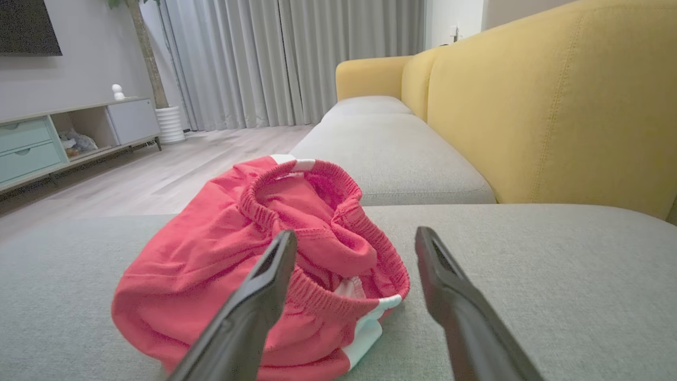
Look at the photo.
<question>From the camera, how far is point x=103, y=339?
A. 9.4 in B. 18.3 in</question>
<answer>A</answer>
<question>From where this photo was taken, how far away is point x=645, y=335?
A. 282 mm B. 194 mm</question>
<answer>B</answer>
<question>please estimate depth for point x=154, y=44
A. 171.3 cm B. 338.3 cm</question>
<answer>B</answer>
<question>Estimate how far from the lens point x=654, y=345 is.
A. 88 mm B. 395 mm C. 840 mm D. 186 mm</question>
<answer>D</answer>
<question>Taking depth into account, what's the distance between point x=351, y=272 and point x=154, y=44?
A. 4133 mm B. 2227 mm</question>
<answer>A</answer>
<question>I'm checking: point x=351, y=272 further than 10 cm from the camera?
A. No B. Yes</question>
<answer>B</answer>
